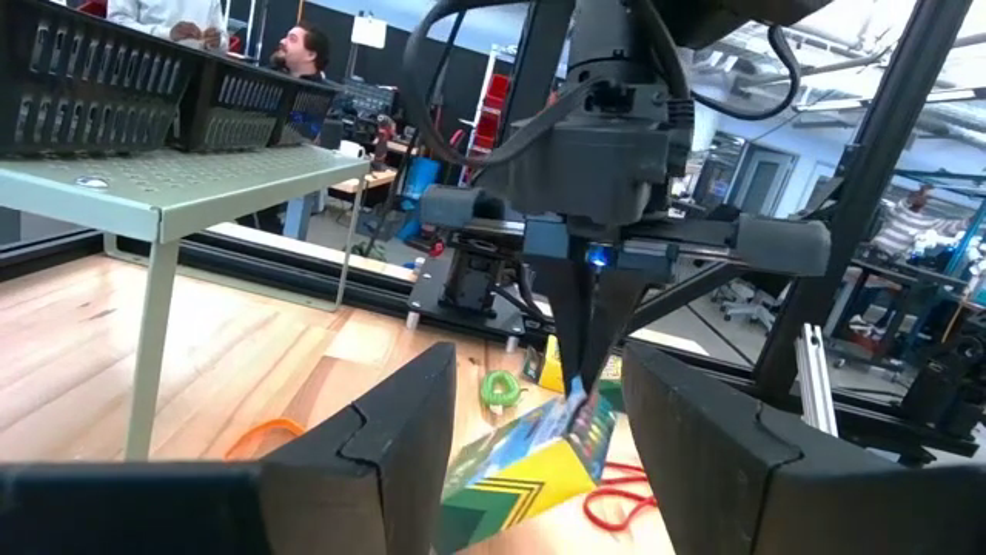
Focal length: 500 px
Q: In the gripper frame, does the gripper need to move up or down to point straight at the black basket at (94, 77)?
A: Up.
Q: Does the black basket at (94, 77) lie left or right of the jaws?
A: Left.
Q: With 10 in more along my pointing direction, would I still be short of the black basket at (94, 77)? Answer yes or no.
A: No.
